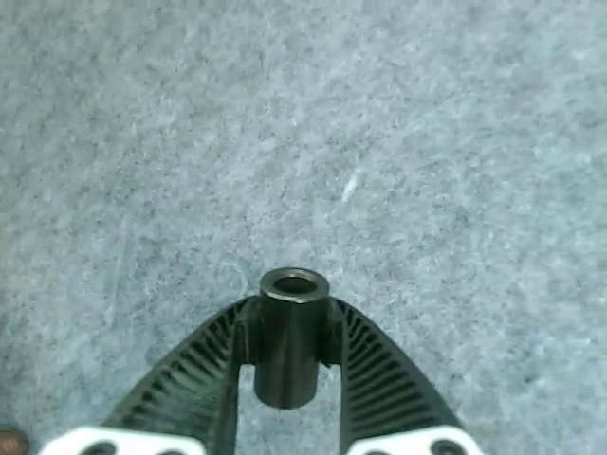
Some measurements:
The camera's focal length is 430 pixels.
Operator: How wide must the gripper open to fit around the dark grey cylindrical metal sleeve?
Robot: My estimate is 16 millimeters.
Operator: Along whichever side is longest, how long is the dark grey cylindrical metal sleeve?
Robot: Around 38 millimeters, longest side.
